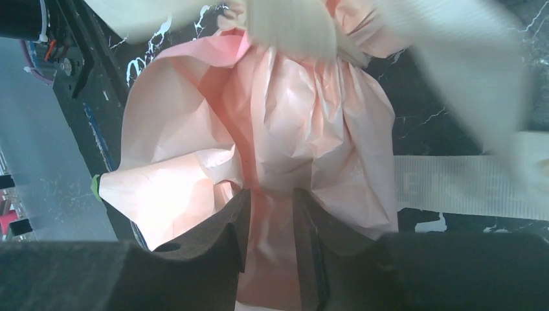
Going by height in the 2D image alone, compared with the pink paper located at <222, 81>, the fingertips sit lower.
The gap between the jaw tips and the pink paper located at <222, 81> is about 63 mm.
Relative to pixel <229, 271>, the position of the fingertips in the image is higher.
